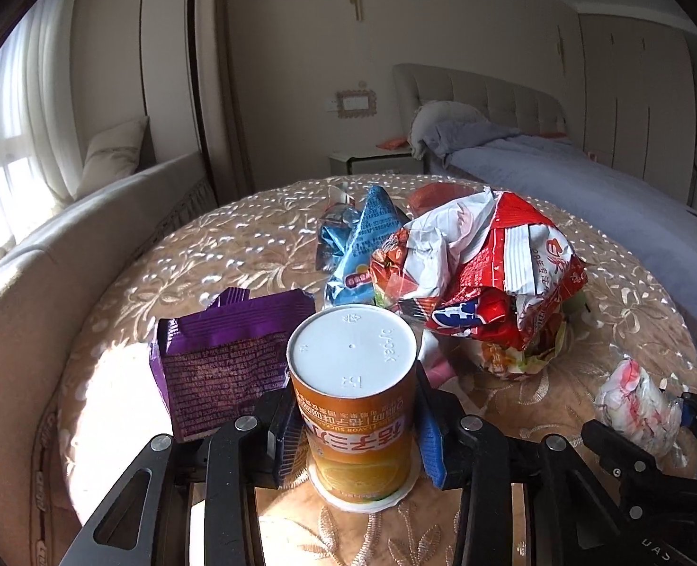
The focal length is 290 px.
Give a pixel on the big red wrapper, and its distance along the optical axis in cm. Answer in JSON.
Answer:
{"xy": [487, 267], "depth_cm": 10.1}

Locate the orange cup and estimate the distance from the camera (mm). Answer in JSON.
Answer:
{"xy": [355, 400], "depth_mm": 70}

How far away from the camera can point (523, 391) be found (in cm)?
14.5

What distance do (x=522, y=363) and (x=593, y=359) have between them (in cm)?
8.9

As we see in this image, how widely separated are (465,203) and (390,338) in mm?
78

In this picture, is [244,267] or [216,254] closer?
[244,267]

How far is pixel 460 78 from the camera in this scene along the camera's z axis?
1636 millimetres

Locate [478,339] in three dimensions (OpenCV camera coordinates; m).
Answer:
(0.057, 0.024, 0.116)

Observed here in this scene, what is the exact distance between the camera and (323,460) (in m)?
0.089

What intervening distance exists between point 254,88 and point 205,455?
1.899 metres

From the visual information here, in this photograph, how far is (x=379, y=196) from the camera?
0.637 feet

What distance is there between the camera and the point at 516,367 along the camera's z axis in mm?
134

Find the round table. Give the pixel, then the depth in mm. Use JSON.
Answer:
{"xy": [222, 248], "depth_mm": 356}

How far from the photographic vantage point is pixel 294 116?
1586 millimetres

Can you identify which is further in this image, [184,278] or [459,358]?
[184,278]

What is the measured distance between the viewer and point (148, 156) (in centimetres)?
109.4

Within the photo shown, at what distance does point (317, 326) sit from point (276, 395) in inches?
1.10

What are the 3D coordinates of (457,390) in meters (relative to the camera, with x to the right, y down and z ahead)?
(0.053, 0.052, 0.128)

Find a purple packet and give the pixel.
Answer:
(222, 357)

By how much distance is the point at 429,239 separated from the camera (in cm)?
13.1

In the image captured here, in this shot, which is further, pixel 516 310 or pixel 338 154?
pixel 338 154
